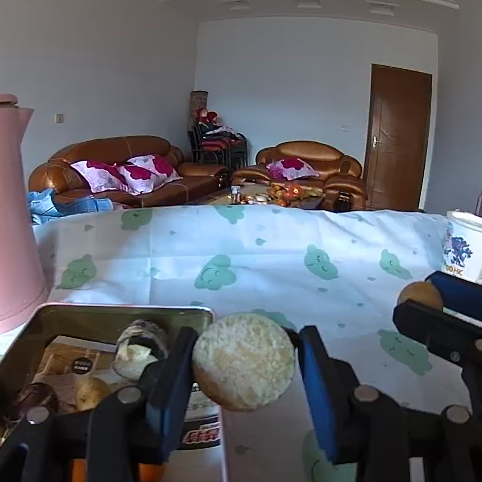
Taking horizontal pixel position as a number rising toward the right, does the pale round fruit at x=244, y=354 score higher than the white printed mug?
Answer: No.
Shifting my gaze from the white printed mug to the pale round fruit at x=244, y=354 in this shot, do my eyes move left or right?
Answer: Left.
If y counts upward from the bottom of the image, does min(y of the white printed mug, y of the pale round fruit at x=244, y=354) equal the y of the white printed mug?
Answer: No.
Taking the top-left corner as the origin, which would have the maximum y pixel coordinate, the white printed mug or the pale round fruit at x=244, y=354?
Answer: The pale round fruit.
